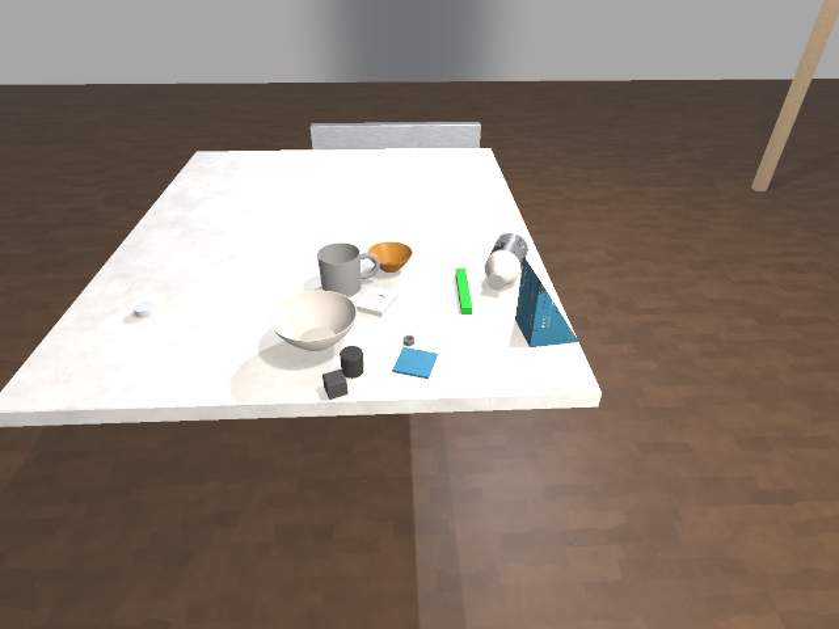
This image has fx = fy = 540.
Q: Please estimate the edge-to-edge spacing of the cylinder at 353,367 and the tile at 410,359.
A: approx. 40 millimeters
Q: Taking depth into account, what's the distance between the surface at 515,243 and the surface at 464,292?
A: approx. 137 millimeters
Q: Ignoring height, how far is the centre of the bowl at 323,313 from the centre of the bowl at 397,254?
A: approx. 235 millimeters
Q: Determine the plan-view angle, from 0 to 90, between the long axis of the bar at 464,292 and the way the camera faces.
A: approx. 2°
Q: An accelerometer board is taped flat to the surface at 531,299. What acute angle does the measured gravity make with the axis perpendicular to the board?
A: approx. 89°
